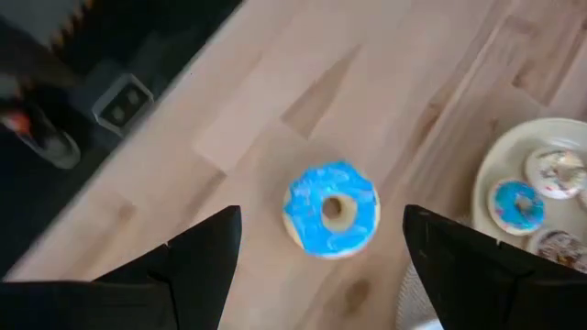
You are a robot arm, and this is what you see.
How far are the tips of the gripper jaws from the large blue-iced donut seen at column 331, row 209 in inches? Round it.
6 in

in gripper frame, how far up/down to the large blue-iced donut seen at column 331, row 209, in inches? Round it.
down: 3 in

